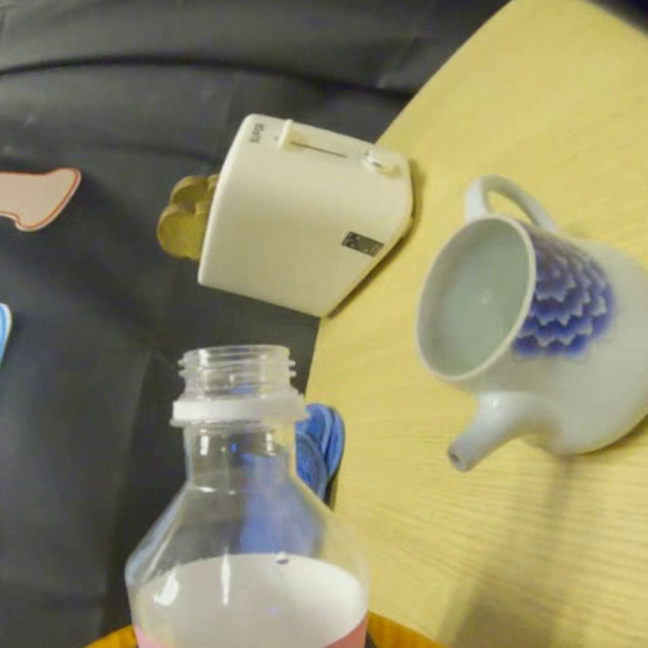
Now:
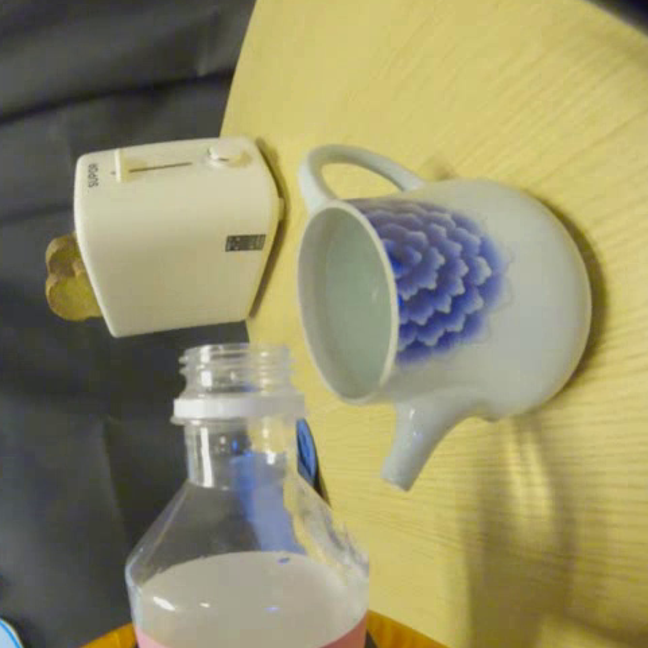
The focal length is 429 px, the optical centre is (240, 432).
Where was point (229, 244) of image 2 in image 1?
[348, 240]
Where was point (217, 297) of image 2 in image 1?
[309, 284]
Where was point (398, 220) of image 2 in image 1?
[548, 243]
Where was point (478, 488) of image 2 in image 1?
[496, 521]
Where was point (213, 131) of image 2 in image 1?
[370, 139]
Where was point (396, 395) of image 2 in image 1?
[488, 384]
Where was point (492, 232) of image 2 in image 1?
[615, 284]
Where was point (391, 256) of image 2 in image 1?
[538, 263]
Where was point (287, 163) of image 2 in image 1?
[434, 188]
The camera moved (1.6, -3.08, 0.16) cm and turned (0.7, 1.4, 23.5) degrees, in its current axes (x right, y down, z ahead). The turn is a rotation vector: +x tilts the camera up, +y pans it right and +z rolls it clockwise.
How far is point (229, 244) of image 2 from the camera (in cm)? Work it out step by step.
In image 1: (348, 240)
Lens distortion: too large to triangulate
Estimated depth ≈ 30.8 cm
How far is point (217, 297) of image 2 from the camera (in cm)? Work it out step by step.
In image 1: (309, 284)
Lens distortion: too large to triangulate
Estimated depth ≈ 40.5 cm
